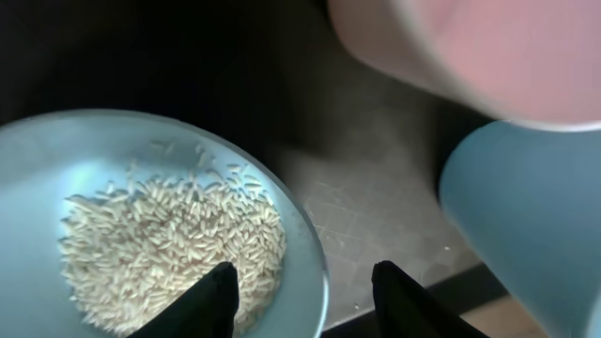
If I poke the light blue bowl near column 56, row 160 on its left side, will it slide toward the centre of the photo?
yes
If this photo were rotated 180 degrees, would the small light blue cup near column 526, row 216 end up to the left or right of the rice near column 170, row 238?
left
